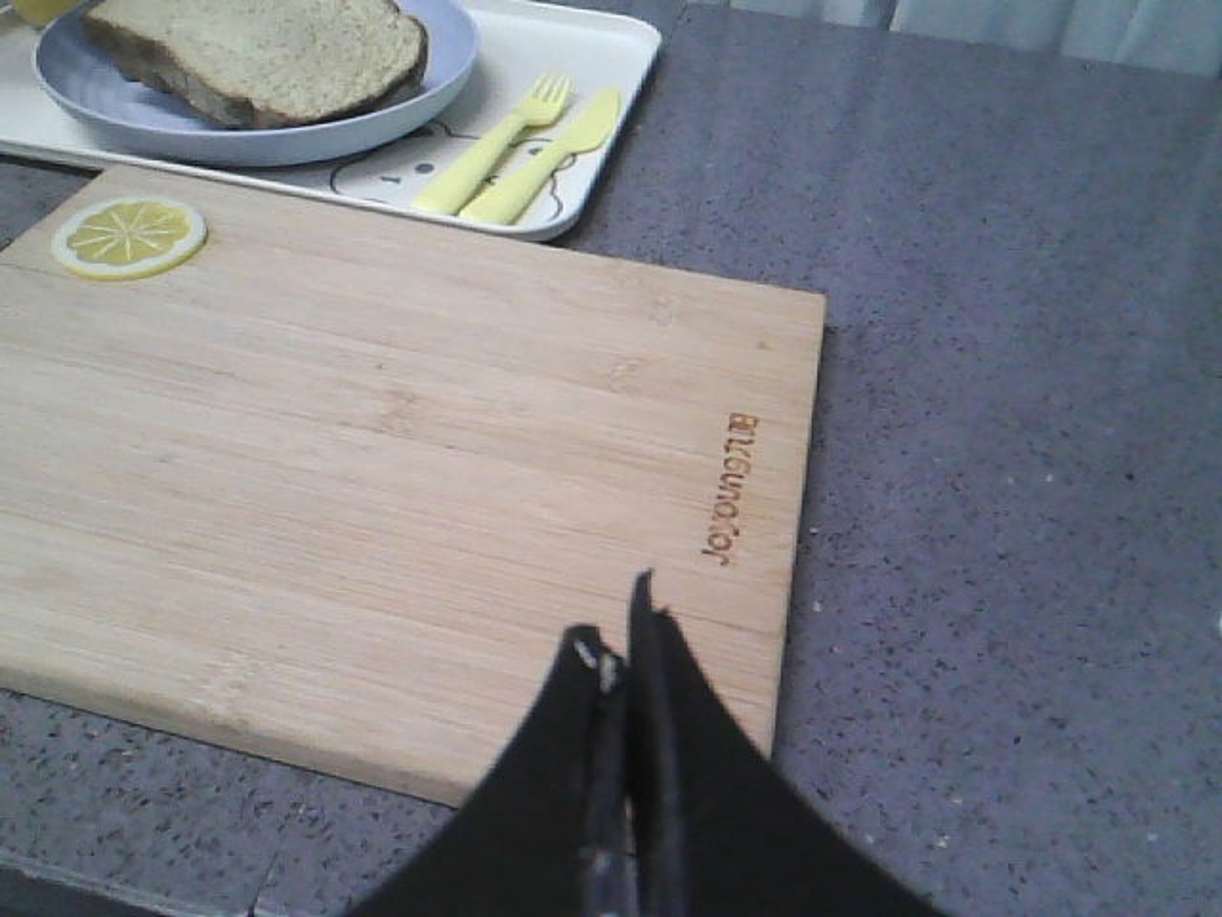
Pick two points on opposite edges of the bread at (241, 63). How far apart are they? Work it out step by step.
True size ≈ 15.4 cm
Edge pixels: (115, 63), (424, 63)
Size in the image = 424 − 115 = 309 px
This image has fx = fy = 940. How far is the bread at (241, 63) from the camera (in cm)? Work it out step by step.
Depth = focal length × true size ÷ size in the image = 940 × 15.4 ÷ 309 = 46.8 cm
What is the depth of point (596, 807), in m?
0.076
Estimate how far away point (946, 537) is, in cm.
32.6
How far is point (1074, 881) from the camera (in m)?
0.245
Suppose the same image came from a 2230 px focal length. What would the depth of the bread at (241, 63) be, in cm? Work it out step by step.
Depth = focal length × true size ÷ size in the image = 2230 × 15.4 ÷ 309 = 111.1 cm
